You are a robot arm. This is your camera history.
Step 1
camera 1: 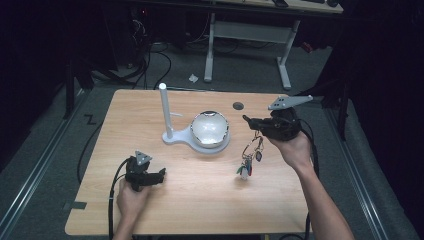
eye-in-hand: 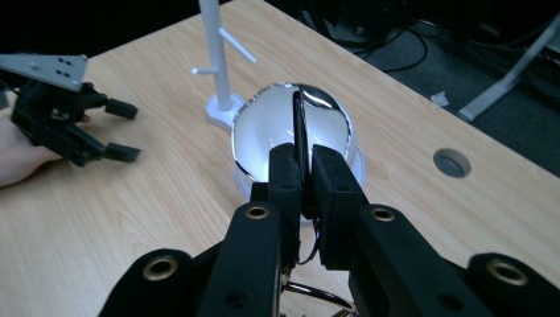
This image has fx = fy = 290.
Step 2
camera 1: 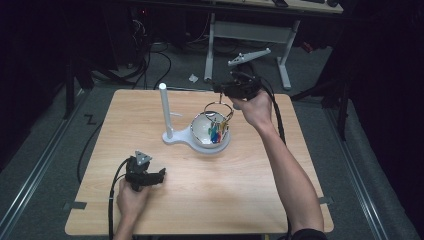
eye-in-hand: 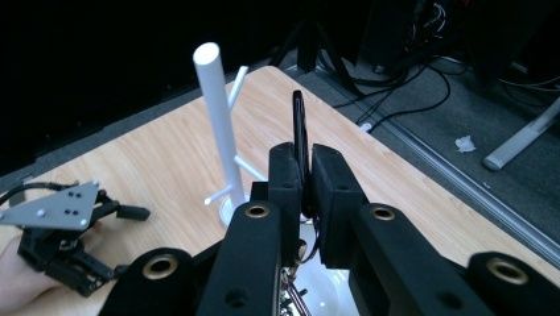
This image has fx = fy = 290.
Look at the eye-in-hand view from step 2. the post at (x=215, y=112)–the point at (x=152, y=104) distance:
129.3 centimeters
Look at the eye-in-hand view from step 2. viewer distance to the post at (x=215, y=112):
24.9 centimeters
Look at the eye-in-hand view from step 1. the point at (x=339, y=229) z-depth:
7.8 centimeters
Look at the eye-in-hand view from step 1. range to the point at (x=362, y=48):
162.1 centimeters
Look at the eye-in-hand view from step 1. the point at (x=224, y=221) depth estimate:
34.0 centimeters
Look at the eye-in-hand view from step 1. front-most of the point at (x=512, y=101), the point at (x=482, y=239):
the point at (x=482, y=239)
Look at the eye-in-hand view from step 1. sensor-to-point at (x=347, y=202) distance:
7.5 centimeters
